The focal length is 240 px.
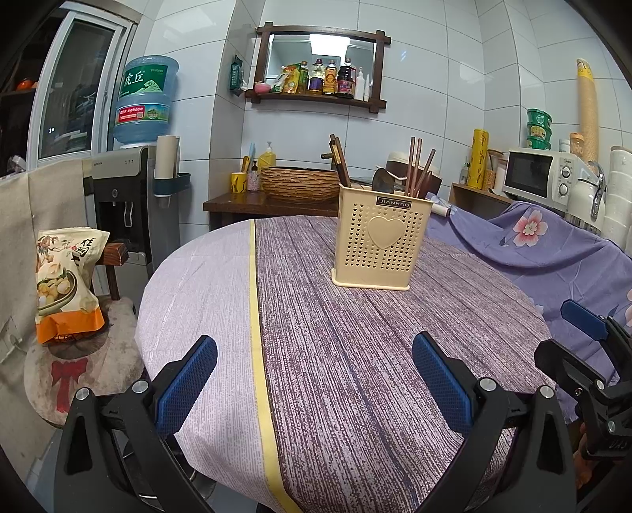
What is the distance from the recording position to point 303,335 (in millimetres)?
271

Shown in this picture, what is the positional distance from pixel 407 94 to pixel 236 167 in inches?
42.42

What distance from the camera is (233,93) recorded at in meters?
0.928

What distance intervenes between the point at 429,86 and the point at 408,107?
0.232 meters

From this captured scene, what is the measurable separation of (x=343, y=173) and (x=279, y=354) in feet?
0.913

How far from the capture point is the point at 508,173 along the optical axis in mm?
856

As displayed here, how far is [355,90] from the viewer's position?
1.023 metres

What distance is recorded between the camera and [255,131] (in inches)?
47.38

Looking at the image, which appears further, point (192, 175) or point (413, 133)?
point (413, 133)

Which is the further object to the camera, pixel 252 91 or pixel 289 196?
pixel 252 91

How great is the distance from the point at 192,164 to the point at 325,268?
0.859m

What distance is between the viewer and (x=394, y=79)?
104.5cm

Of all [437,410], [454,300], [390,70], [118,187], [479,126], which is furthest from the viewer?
[479,126]

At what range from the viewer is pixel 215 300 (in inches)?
12.28

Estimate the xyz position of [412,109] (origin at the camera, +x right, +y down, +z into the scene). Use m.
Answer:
(0.566, -0.906, 1.117)

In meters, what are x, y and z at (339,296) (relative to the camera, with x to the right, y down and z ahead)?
(0.035, 0.046, 0.356)

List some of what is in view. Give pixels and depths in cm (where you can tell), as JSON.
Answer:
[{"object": "round table", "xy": [316, 336], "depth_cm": 27.2}, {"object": "microwave", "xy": [541, 176]}, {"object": "water dispenser", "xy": [134, 190]}, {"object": "yellow band", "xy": [259, 336]}, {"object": "basket", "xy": [302, 184], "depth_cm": 91.7}, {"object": "snack bag", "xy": [65, 284]}]

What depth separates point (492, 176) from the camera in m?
1.002
